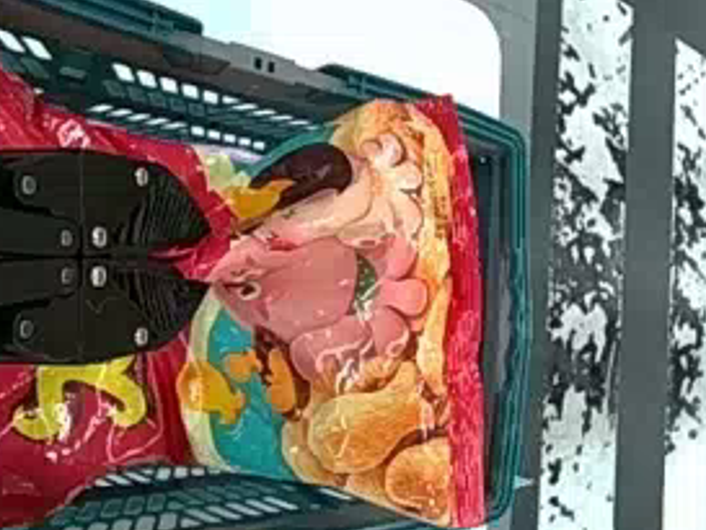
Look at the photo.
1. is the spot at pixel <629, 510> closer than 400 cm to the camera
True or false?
True.
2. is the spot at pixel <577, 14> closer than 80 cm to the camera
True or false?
False.
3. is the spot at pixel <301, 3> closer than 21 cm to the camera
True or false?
False.
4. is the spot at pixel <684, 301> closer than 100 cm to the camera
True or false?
False.
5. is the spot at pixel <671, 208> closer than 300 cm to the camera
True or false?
True.
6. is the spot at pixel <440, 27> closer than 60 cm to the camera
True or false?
True.
